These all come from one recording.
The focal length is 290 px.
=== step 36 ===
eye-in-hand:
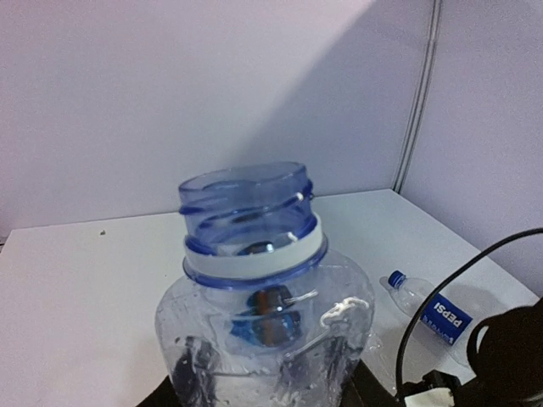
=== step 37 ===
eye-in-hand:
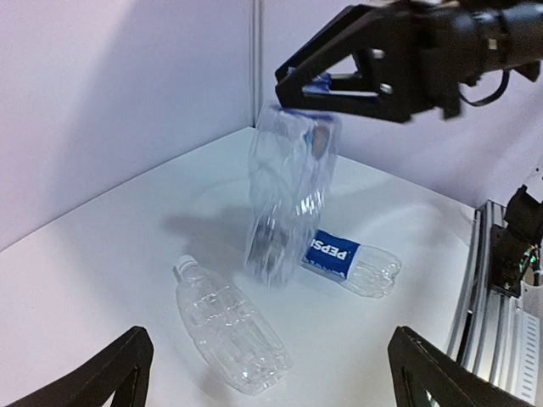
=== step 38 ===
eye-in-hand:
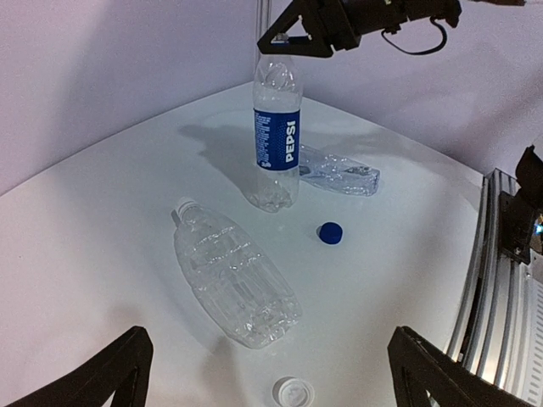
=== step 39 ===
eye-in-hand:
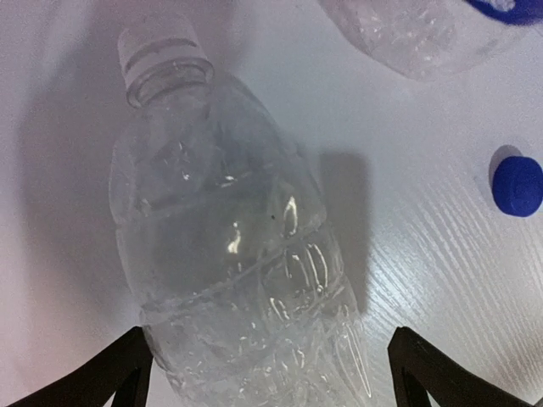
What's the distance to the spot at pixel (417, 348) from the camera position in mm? Approximately 74 millimetres
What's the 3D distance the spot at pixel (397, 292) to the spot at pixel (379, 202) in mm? Approximately 45 millimetres
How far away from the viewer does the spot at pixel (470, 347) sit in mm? Approximately 125 millimetres
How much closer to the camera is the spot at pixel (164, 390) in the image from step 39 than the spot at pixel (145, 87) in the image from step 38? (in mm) 435 millimetres
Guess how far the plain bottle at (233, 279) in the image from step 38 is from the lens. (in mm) Approximately 314 millimetres
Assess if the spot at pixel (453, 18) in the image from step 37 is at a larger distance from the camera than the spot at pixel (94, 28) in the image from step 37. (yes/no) No
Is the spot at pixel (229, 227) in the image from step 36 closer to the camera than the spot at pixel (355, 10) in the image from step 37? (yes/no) No
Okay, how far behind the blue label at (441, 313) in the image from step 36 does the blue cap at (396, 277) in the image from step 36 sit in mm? Approximately 98 millimetres
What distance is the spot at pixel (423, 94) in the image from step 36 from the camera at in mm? Approximately 791 millimetres
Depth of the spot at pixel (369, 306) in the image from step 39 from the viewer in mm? Approximately 127 millimetres
